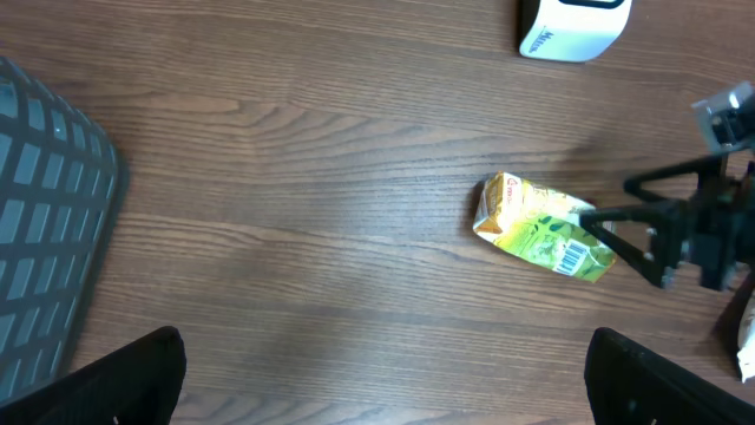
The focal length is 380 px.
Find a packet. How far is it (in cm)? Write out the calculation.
Location: (527, 213)
Endpoints: (535, 264), (561, 193)
Apparent span = √((561 - 535)² + (264 - 193)²) = 76 px
Physical span ≈ 7.0 cm
Distance = focal length × physical span / apparent span = 380 × 7.0 / 76 = 35.0 cm
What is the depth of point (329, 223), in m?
0.38
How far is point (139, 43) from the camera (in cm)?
37.8
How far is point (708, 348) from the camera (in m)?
0.41
